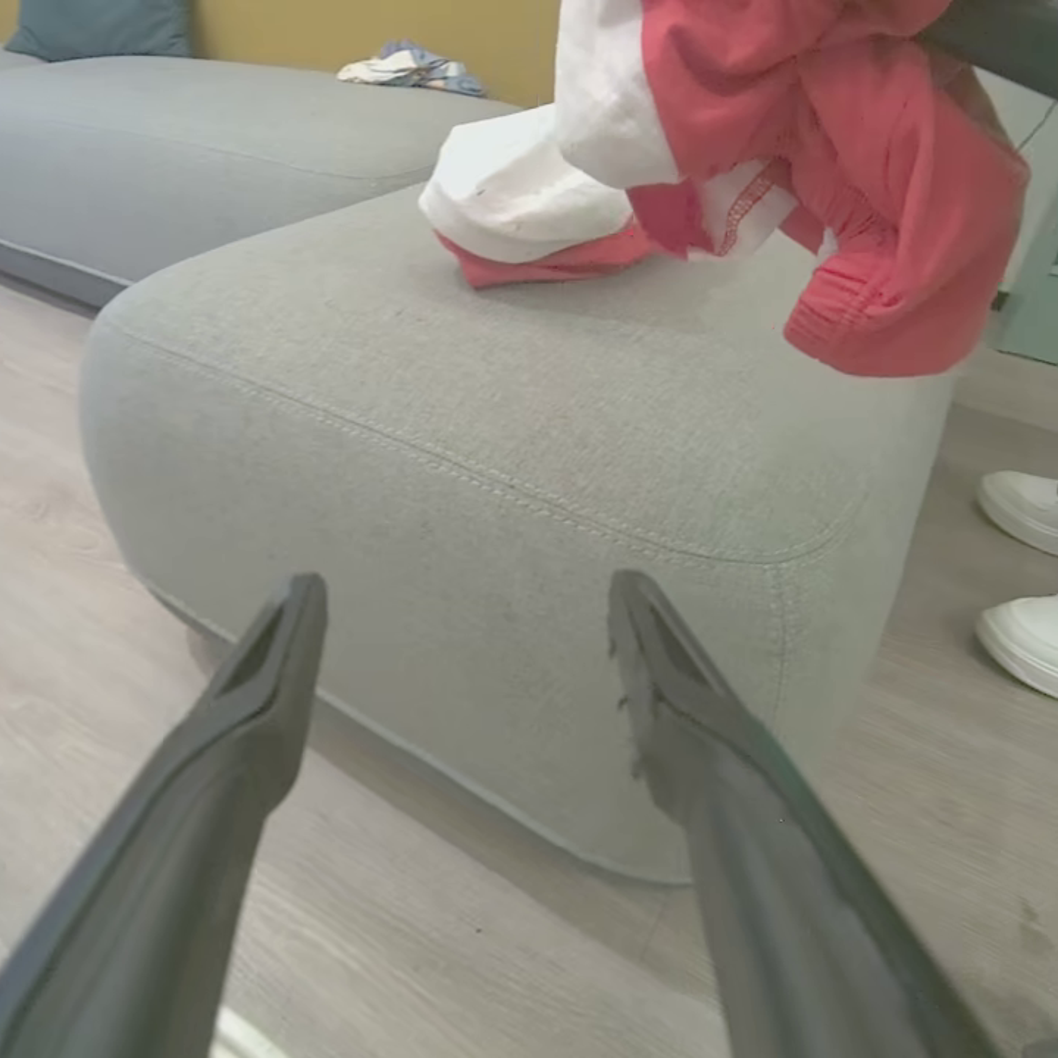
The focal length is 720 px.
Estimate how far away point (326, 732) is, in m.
0.626
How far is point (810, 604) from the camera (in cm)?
33.0
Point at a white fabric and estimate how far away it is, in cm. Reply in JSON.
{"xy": [509, 200], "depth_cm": 40.8}
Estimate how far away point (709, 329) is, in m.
0.434
